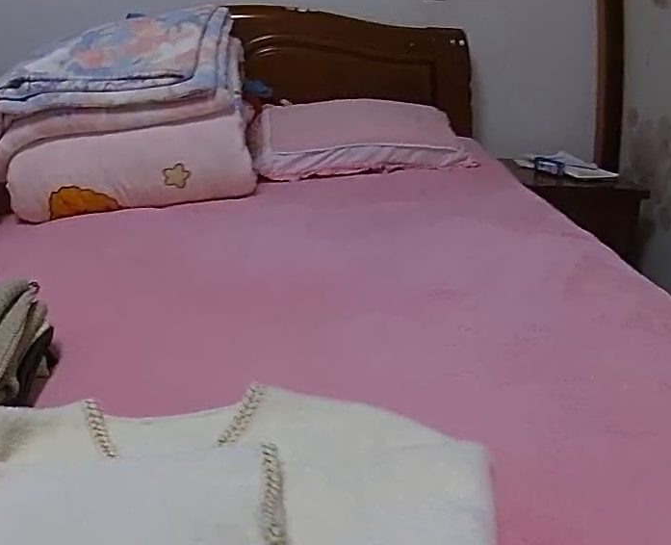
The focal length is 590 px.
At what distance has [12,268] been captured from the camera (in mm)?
1077

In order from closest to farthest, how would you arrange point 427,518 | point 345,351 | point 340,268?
point 427,518 < point 345,351 < point 340,268

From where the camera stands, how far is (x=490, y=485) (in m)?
0.462

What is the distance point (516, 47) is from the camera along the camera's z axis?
2003 mm

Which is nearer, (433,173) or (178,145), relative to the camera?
(178,145)

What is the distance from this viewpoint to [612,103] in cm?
205.0

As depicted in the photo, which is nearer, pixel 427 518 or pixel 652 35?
pixel 427 518

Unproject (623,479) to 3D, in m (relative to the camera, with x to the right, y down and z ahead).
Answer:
(0.275, 0.173, 0.480)

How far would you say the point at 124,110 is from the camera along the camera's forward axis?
1.321 m

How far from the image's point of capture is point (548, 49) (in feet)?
6.598

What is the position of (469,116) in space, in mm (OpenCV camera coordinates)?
(463, -549, 1954)

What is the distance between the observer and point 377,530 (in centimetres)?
41.1

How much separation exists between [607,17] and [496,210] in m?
1.280

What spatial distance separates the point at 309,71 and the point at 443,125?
1.508 feet

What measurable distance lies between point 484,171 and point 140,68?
0.941 meters

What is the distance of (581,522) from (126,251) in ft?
3.052

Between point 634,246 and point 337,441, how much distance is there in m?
1.856

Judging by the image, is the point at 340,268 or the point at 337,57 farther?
the point at 337,57

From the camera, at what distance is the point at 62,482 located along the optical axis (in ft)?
1.492

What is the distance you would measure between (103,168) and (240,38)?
0.753 meters

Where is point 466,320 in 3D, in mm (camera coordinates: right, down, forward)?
(180, 60, 797)

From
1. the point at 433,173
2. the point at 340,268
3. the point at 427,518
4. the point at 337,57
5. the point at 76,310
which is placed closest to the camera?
the point at 427,518

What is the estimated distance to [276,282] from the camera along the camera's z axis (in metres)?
0.921
